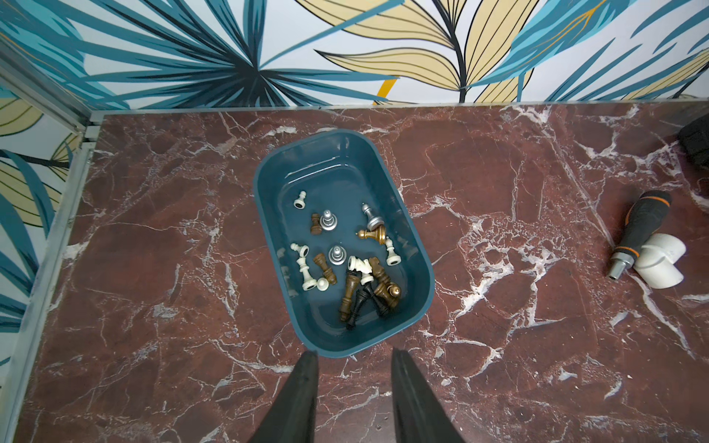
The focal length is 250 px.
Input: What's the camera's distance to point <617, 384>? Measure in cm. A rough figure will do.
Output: Around 32 cm.
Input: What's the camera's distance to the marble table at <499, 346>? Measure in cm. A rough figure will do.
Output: Around 32 cm.
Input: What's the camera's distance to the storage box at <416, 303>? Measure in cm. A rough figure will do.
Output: Around 29 cm.
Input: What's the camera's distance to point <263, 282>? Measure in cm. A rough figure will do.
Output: Around 33 cm.
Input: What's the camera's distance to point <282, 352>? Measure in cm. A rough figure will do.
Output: Around 31 cm.
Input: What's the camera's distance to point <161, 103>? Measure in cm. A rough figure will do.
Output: Around 42 cm.
